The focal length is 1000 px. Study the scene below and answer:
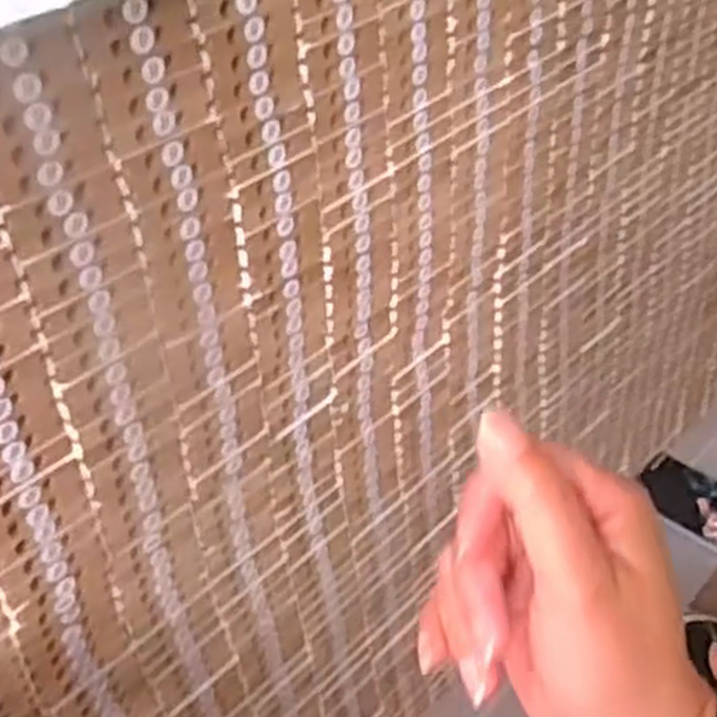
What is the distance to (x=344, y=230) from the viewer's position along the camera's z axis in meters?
0.51

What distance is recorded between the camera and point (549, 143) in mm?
628

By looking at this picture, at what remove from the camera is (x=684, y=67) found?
2.364 feet

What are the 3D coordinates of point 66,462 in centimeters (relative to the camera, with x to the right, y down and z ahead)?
(-12.6, 4.5, 45.3)

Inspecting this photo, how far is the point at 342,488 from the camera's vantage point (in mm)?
637

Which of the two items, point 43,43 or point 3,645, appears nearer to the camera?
point 43,43

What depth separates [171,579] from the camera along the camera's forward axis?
0.55m

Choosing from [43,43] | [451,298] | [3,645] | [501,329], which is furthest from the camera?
[501,329]

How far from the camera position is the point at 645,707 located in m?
0.30

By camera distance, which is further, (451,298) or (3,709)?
(451,298)

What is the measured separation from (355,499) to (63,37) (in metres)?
0.37

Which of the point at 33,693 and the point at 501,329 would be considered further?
the point at 501,329

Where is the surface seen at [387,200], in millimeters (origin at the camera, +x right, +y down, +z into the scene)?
(15, -84, 526)

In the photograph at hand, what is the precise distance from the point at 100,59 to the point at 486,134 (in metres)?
0.26

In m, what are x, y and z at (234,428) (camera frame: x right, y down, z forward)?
(-0.063, 0.035, 0.523)

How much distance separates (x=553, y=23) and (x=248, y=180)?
23.8cm

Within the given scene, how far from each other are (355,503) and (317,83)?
0.30 meters

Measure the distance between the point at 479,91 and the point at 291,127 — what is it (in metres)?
0.14

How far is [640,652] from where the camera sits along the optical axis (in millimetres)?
302

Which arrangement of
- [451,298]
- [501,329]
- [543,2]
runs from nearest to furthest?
[543,2]
[451,298]
[501,329]

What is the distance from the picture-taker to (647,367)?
3.049 feet

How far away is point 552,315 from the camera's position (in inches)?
29.02

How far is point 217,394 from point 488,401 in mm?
281
